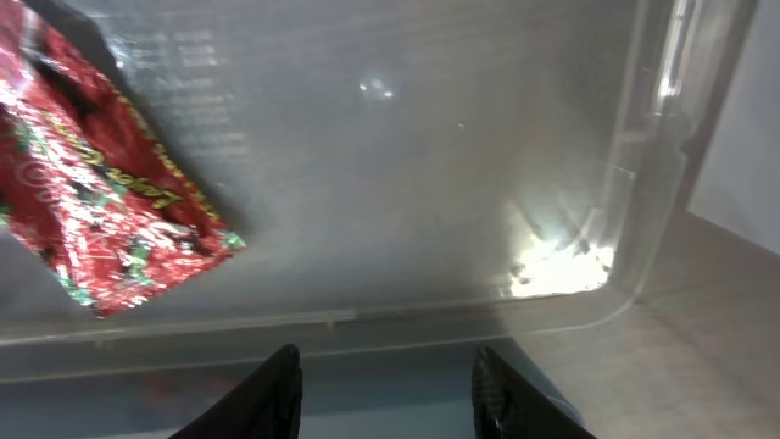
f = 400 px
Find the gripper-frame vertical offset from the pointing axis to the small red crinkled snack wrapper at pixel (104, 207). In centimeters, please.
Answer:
Go 2.5 cm up.
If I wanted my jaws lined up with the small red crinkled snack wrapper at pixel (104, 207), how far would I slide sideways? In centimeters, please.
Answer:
Best guess: 8.6 cm left.
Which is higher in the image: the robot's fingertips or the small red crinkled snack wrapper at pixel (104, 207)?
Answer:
The small red crinkled snack wrapper at pixel (104, 207) is higher in the image.
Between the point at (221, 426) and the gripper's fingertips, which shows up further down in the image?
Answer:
The point at (221, 426) is further down in the image.
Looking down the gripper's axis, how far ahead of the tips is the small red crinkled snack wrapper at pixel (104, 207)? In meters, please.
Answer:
Approximately 0.037 m.
